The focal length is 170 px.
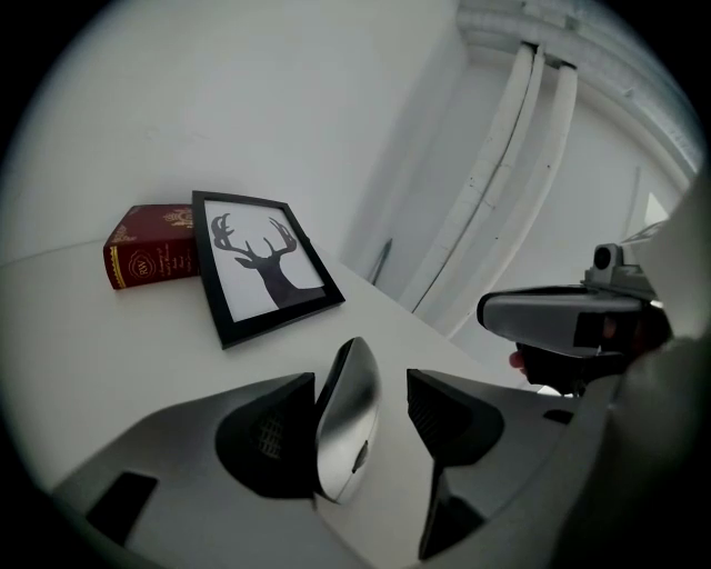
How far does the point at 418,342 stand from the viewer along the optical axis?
0.749 feet

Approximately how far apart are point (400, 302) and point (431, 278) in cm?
16.7

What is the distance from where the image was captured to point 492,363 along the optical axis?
0.51 meters

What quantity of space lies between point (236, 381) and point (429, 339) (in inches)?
9.94

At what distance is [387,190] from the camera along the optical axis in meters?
0.61

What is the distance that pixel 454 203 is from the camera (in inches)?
19.31

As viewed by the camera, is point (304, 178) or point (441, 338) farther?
point (304, 178)

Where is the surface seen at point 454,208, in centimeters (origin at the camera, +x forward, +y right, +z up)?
(49.2, 33.0, 26.2)

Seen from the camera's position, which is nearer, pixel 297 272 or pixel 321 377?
pixel 321 377

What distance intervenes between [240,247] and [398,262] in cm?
76.4

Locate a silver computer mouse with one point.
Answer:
(347, 428)

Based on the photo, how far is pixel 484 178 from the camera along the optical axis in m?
0.41

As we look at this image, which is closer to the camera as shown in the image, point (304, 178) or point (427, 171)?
point (304, 178)

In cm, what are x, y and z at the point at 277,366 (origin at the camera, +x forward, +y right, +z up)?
(12.2, -6.6, -6.6)

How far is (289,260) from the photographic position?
201 millimetres

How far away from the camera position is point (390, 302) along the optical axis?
0.981ft

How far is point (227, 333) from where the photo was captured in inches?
4.27

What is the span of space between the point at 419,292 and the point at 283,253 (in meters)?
0.55
